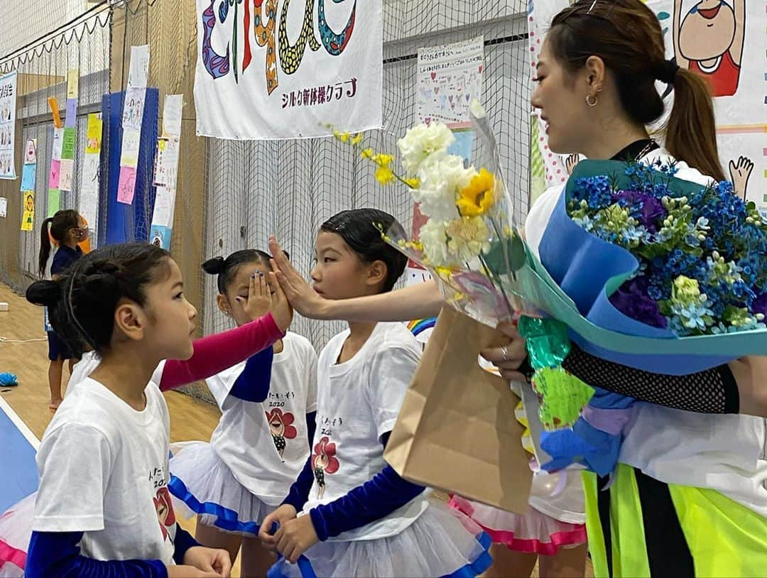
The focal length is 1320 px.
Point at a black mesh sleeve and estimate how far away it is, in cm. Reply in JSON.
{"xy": [659, 385], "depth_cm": 189.6}
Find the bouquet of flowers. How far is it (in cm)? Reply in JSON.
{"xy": [477, 249], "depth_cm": 179.0}
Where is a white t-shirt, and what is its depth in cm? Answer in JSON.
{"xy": [362, 421], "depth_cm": 263.4}
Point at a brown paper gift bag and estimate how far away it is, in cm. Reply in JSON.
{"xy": [461, 421], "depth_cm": 194.6}
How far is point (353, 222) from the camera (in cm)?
277.5
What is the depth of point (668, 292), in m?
1.796
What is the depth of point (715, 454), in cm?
192.9
